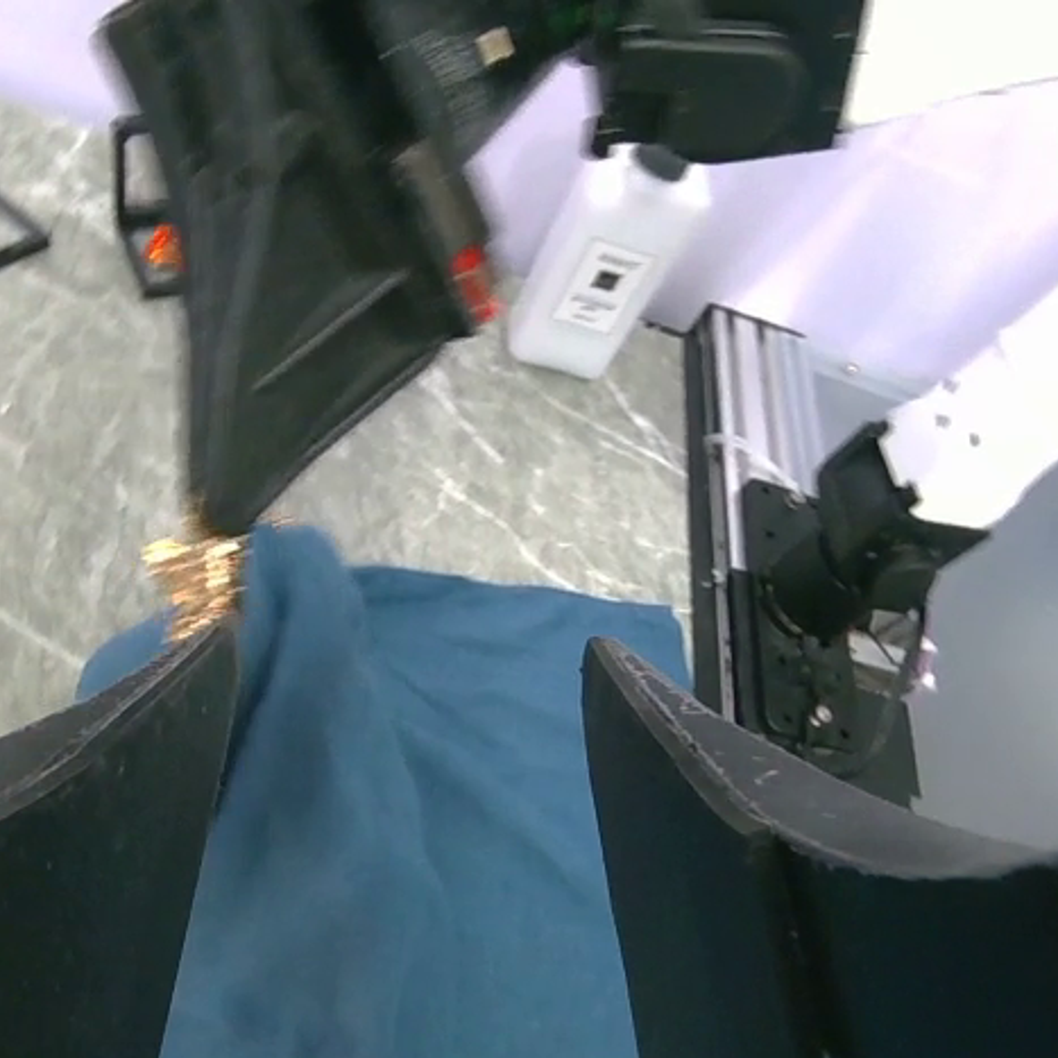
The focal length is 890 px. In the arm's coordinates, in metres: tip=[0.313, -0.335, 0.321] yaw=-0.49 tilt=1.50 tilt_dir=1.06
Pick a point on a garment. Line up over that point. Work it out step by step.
Garment: pixel (447, 939)
Where the gripper would land: (248, 970)
Offset right in the image ≈ 0.089 m
Offset up in the image ≈ 0.019 m
Image right, in the arm's axes = (cos(yaw), sin(yaw)) = (cos(-0.49), sin(-0.49)) = (0.882, -0.471)
Image up, in the arm's axes = (-sin(yaw), cos(yaw)) = (0.471, 0.882)
Move = offset right × image right + offset up × image up = 0.089 × (0.882, -0.471) + 0.019 × (0.471, 0.882) = (0.087, -0.025) m
New position = tip + move = (0.313, -0.335) + (0.087, -0.025) = (0.400, -0.360) m
Length of the move = √(0.087² + (-0.025)²) = 0.091 m
Lined up to begin with (within 0.02 m)? 0.091 ≥ 0.02, so no
